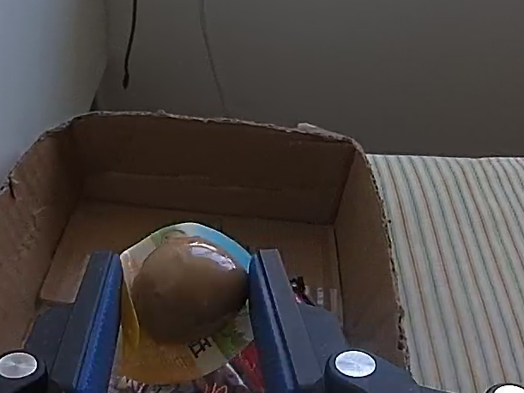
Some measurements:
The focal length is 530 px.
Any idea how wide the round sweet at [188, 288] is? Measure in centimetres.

2.7 centimetres

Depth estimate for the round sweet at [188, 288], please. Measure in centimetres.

11.4 centimetres

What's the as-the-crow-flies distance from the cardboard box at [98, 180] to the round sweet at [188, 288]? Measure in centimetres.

20.0 centimetres

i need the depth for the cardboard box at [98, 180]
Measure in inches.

12.1 inches

